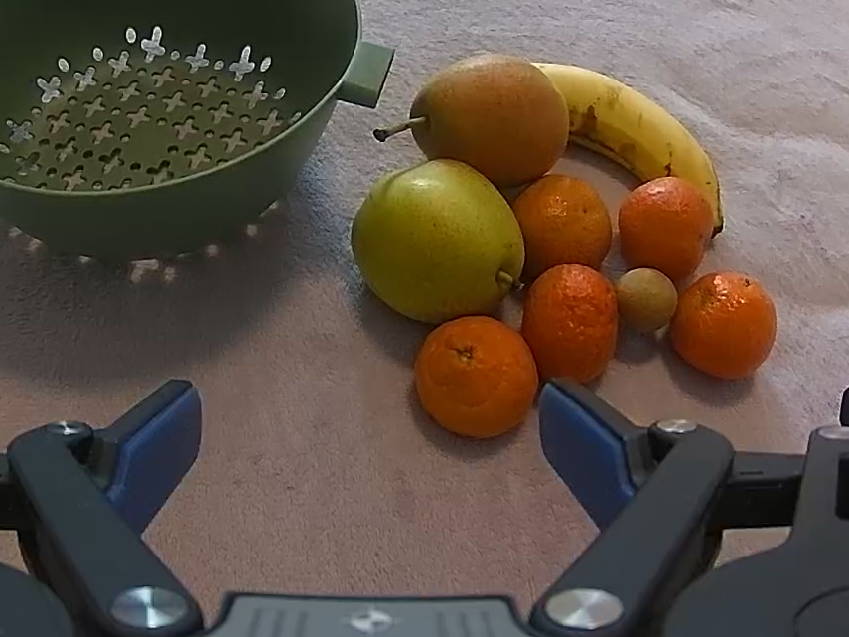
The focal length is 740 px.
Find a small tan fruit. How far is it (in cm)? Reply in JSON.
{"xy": [646, 299], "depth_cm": 28.9}
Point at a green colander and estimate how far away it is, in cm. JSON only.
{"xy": [135, 79], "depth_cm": 38.4}
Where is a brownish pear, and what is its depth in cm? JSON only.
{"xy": [493, 119], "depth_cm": 30.5}
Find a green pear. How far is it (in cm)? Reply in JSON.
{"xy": [434, 238], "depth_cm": 27.7}
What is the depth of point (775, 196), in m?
0.353
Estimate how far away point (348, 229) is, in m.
0.334
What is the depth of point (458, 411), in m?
0.262
